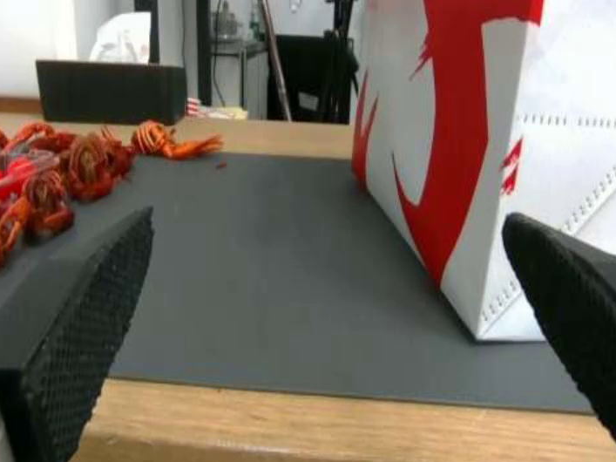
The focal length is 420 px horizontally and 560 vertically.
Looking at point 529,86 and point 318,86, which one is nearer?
point 529,86

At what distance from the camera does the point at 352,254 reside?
0.330 metres

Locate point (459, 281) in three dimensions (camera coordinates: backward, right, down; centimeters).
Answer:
(-25.6, 9.0, 2.2)

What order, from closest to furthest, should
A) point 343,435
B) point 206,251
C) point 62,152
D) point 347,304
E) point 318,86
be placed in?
point 343,435
point 347,304
point 206,251
point 62,152
point 318,86

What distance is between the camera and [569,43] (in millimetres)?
205

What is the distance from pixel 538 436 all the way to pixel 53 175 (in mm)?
391

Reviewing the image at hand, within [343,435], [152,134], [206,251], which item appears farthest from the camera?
[152,134]

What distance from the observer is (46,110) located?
0.706 meters

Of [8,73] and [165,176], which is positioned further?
[8,73]

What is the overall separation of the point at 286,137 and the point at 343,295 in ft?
1.438

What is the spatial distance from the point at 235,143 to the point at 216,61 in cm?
124.2

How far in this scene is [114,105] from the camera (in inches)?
27.90

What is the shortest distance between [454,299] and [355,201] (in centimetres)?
18.2

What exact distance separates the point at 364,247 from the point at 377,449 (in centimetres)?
17.1

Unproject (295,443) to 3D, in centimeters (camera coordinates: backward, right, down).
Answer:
(-18.0, -0.5, 6.7)

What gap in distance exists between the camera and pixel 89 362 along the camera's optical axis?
90mm

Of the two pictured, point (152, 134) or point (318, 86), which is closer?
point (152, 134)

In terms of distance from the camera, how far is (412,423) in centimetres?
19.3

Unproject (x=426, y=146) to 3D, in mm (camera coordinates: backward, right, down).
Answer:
(-291, 81, -43)

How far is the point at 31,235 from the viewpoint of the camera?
0.328 m

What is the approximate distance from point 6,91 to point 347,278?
80.6 cm

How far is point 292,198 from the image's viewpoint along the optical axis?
43.3cm

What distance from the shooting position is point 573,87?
21.2 cm
